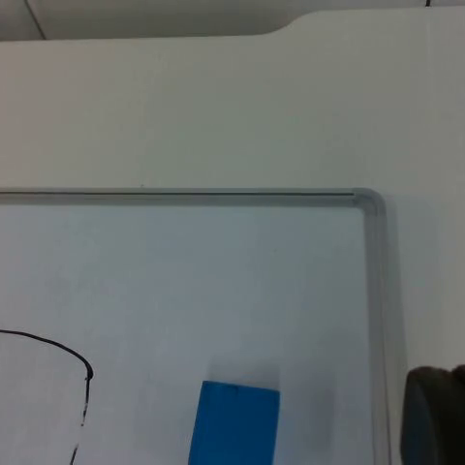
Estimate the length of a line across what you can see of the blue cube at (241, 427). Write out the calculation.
Real size: about 4.9 cm
Opposite edges: (195, 422), (276, 432)
Size in pixels = sqrt((276 - 195)^2 + (432 - 422)^2) = 82 px
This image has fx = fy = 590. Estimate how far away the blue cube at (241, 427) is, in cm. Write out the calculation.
Distance from the camera = focal length * real size / size in pixels = 590 * 4.9 / 82 = 35.3 cm
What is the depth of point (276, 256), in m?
0.462
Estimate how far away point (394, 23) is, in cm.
56.7
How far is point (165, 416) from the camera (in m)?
0.415
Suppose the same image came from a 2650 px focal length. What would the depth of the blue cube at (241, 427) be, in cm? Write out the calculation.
Distance from the camera = focal length * real size / size in pixels = 2650 * 4.9 / 82 = 158.4 cm
